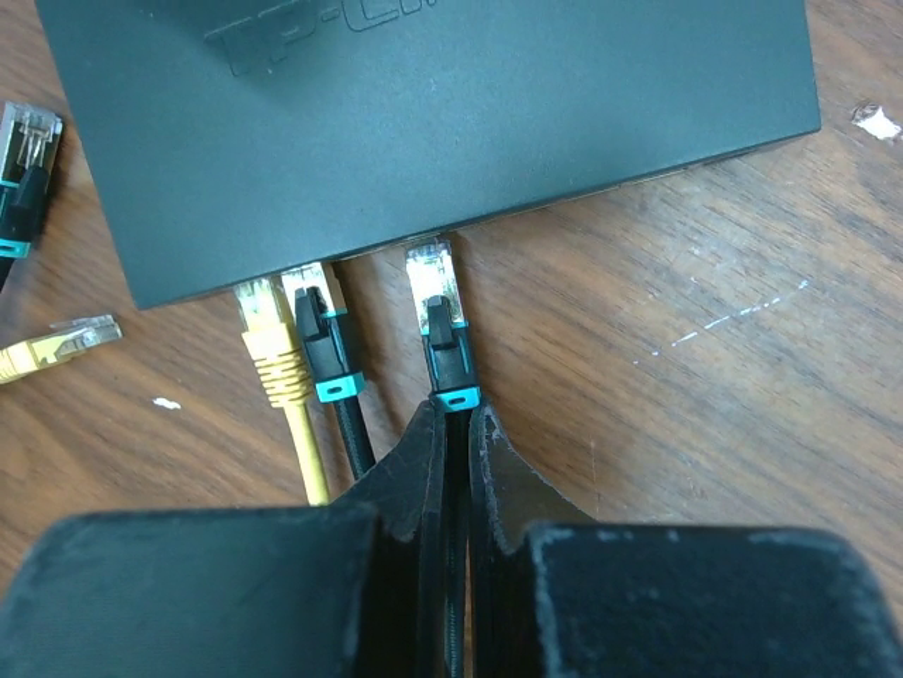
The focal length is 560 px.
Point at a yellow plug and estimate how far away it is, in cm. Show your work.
Pixel: (271, 335)
Opposite edges: (269, 397), (312, 385)
Size in pixels = √((312 − 269)² + (397 − 385)²) = 45 px
Actual size ≈ 1.2 cm
Distance = focal length × actual size ÷ size in pixels = 560 × 1.2 ÷ 45 = 14.9 cm
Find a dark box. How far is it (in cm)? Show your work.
Pixel: (264, 134)
Opposite edges: (86, 153), (735, 153)
Size in pixels = 735 − 86 = 649 px
Actual size ≈ 14.7 cm
Distance = focal length × actual size ÷ size in pixels = 560 × 14.7 ÷ 649 = 12.7 cm
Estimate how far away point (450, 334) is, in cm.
13.5
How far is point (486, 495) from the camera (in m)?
0.089
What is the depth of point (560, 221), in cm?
14.0
